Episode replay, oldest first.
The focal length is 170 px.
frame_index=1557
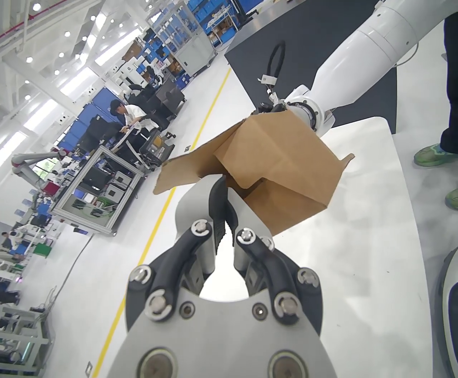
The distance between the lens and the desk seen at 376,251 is 1.0 feet.
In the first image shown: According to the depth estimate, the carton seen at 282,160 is 0.4 feet from the camera.
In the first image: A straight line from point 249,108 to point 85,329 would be 11.4 feet long.
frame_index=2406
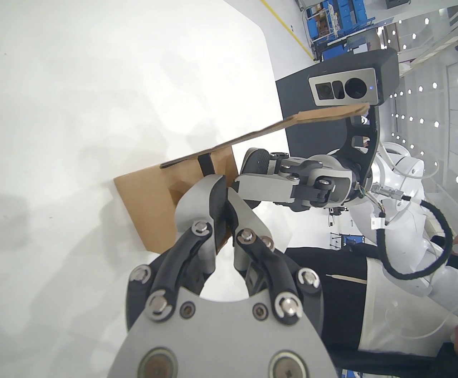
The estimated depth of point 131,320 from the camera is 0.2 feet.
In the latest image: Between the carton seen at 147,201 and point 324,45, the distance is 25.0 feet.
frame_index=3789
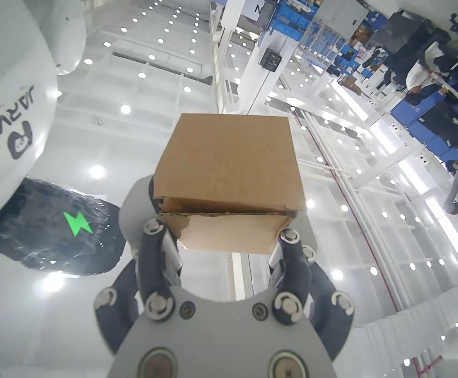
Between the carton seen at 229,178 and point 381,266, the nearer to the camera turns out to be the carton seen at 229,178.
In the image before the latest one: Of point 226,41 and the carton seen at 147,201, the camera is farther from point 226,41.
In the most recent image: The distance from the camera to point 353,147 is 23.4 feet.
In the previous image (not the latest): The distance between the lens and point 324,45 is 16.9 feet.
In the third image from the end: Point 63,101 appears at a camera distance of 15.7 feet.
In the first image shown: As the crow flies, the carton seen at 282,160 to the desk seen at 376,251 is 1.1 feet.
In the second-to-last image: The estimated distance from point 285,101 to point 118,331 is 3.9 feet.
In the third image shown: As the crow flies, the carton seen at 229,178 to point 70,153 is 20.0 feet.
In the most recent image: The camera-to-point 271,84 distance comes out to 21.1 feet.
